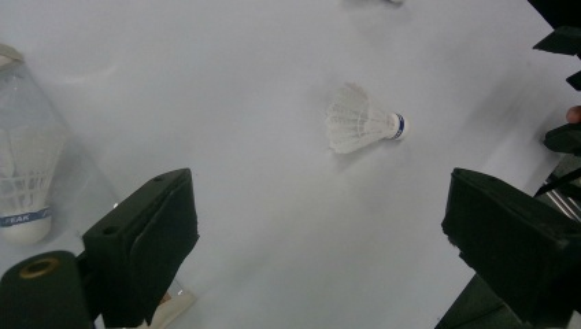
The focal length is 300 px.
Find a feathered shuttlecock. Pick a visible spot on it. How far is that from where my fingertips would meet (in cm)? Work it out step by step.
Where the fingertips would meet: pixel (316, 184), depth ≈ 11.4 cm
Feathered shuttlecock: pixel (359, 124), depth ≈ 30.1 cm
Forward = object depth − fingertip depth = 30.1 − 11.4 = 18.7 cm
Right of the fingertips ≈ 6.0 cm
Down from the fingertips ≈ -4.9 cm
Distance = √(forward² + right² + down²) = √(18.7² + 6.0² + (-4.9)²) = 20.2 cm
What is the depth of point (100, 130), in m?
0.247
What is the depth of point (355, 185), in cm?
28.8
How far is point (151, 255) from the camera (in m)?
0.069
